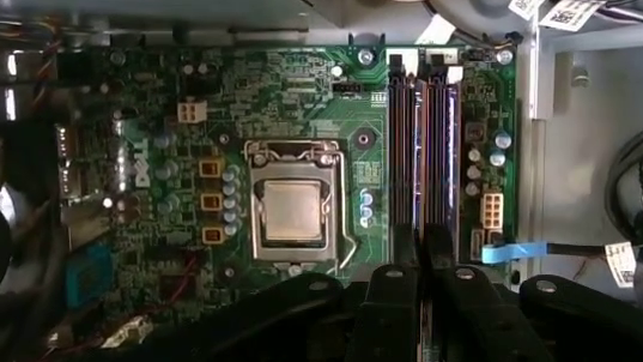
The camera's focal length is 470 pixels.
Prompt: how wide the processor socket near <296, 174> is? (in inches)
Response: 1.9 inches

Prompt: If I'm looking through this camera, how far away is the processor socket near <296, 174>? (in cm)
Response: Estimated at 25.2 centimeters.

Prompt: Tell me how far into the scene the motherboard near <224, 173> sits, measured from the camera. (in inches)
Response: It's 9.8 inches away.

